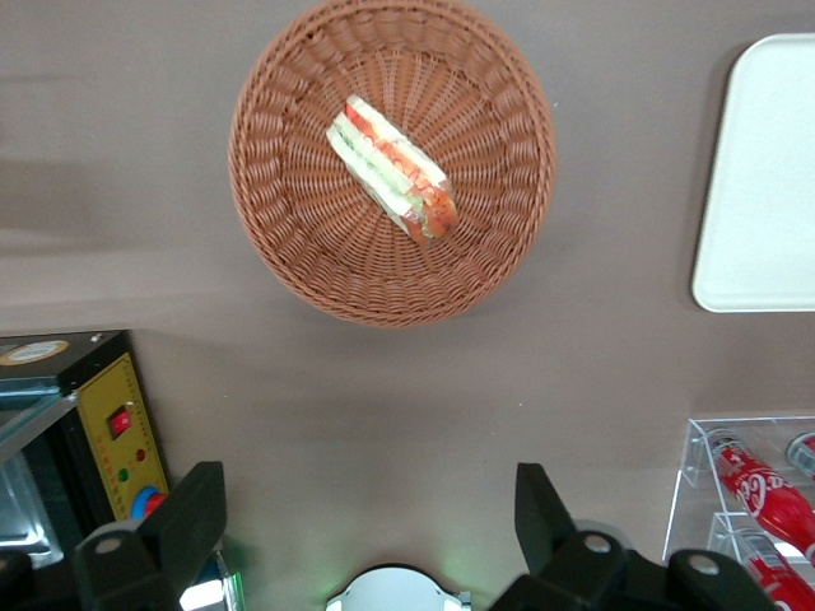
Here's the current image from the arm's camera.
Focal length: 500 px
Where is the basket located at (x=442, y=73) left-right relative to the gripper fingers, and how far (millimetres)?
right 43 millimetres
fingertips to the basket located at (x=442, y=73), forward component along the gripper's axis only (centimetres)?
~33.4 centimetres
